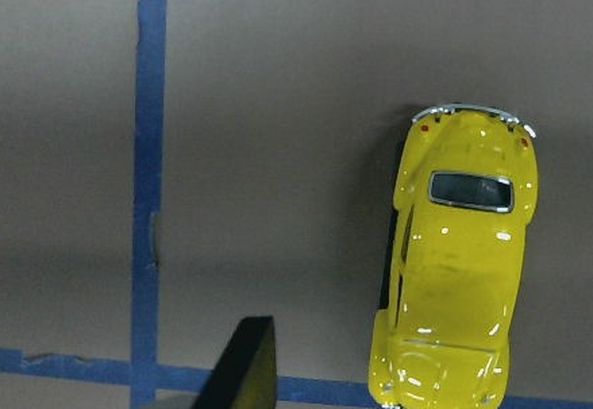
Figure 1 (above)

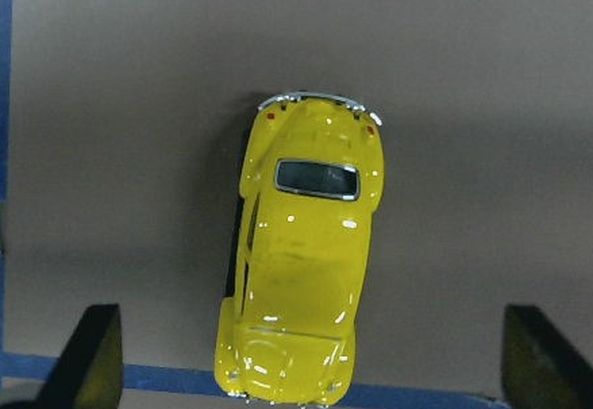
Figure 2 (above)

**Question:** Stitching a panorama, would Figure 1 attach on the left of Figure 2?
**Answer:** Yes.

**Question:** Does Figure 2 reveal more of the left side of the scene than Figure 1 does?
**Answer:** No.

